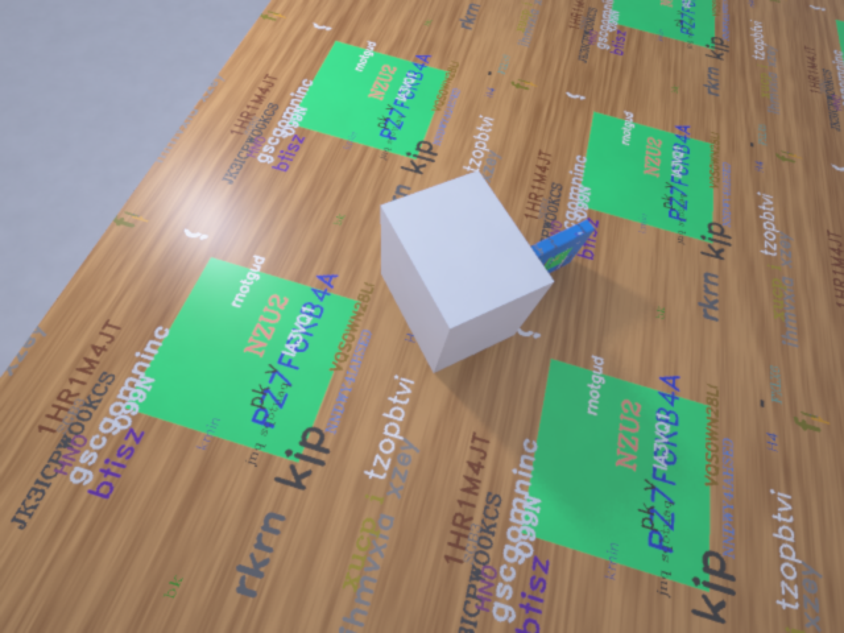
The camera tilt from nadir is 24°.
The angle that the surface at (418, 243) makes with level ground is 0°.
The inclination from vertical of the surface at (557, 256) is 0°.
